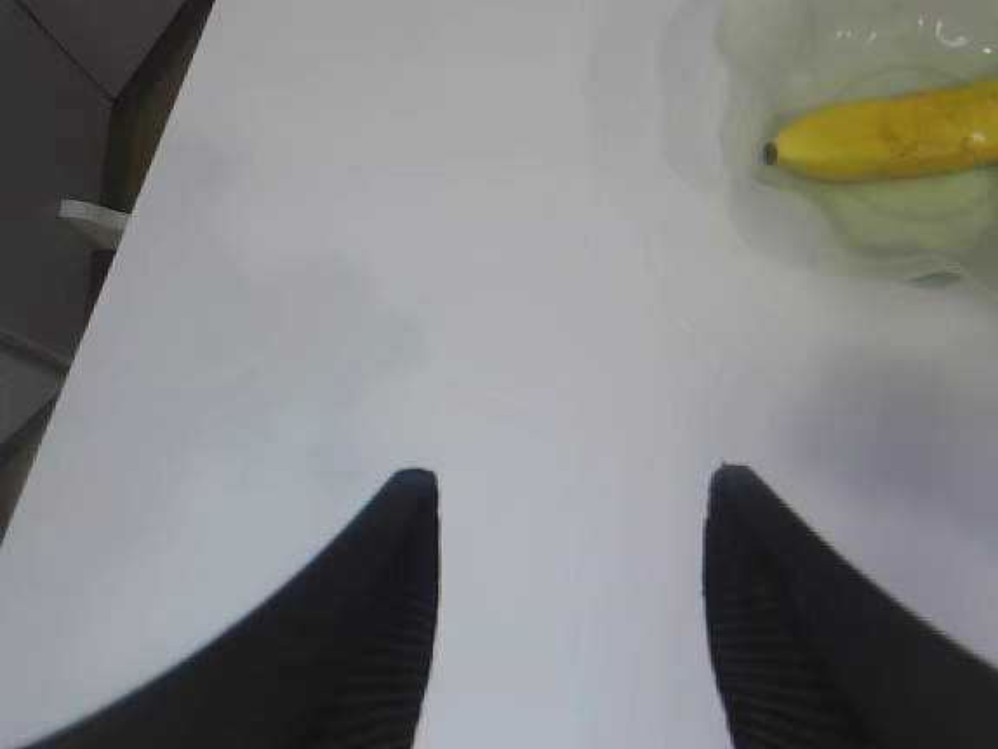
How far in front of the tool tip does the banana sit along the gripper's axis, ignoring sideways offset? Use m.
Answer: 0.306 m
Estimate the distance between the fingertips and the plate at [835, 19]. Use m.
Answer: 0.399 m
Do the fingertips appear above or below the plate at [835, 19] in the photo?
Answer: below
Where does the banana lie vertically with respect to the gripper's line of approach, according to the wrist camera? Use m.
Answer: 0.007 m up
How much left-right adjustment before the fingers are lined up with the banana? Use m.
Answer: 0.179 m right
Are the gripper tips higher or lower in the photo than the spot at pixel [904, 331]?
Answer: lower
